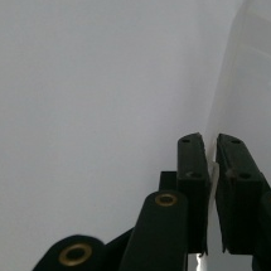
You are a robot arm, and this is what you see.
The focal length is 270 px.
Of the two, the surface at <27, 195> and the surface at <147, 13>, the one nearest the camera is the surface at <27, 195>.
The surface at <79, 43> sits 16.4 cm from the camera.
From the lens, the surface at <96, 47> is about 16.2 cm away.
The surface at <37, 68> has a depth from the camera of 15.8 cm.
